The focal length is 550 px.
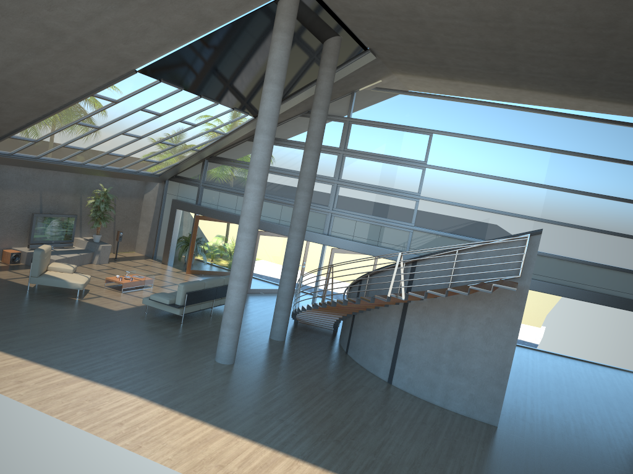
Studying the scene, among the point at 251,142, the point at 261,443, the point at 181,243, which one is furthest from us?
the point at 181,243

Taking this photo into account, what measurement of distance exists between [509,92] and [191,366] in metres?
11.0

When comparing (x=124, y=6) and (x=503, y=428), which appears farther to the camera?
(x=503, y=428)

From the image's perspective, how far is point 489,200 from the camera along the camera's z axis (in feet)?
48.9

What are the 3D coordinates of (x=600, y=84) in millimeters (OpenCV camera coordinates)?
(6515, -3495, 12573)

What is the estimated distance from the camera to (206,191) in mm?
18355

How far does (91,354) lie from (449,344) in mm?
6469

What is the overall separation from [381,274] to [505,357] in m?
3.02

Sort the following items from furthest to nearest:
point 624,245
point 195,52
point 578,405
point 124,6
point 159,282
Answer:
point 159,282 → point 624,245 → point 578,405 → point 195,52 → point 124,6

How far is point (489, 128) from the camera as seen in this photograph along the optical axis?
1486 centimetres

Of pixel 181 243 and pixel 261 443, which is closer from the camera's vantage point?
pixel 261 443

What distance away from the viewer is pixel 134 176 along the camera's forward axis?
700 inches

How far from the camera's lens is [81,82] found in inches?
430

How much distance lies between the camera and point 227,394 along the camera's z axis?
903 cm

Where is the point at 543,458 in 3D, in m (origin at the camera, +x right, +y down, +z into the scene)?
(3.67, 3.59, 8.86)

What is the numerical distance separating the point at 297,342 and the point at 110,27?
755 centimetres

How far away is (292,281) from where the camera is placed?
12471mm

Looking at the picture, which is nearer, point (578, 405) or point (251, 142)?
point (578, 405)

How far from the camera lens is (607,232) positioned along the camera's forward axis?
46.9ft

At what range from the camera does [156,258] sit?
64.5 feet

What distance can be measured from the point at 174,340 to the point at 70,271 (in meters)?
4.00

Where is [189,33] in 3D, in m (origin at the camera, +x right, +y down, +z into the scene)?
(-2.36, -3.80, 10.20)

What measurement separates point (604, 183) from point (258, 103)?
9.35m
